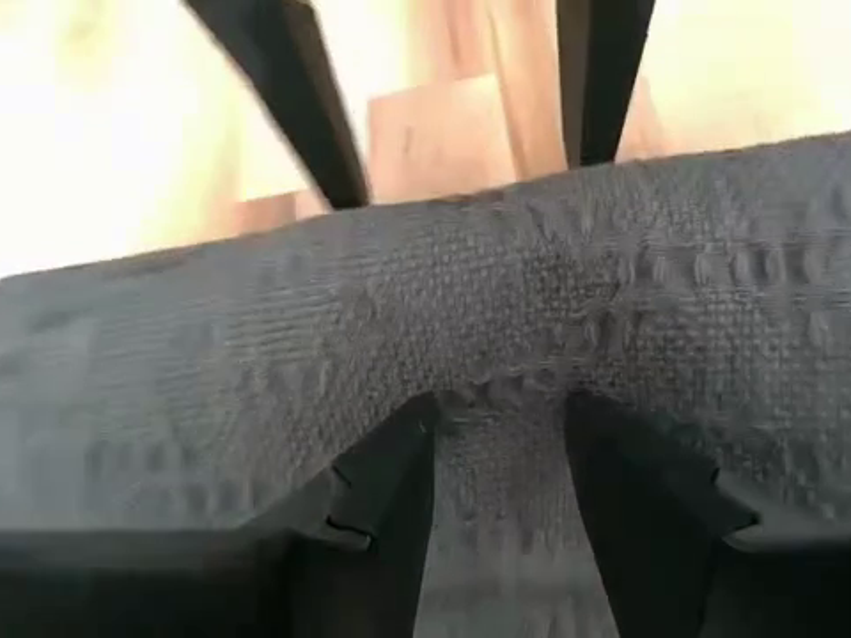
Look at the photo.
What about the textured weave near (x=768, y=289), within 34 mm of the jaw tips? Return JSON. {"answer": false}
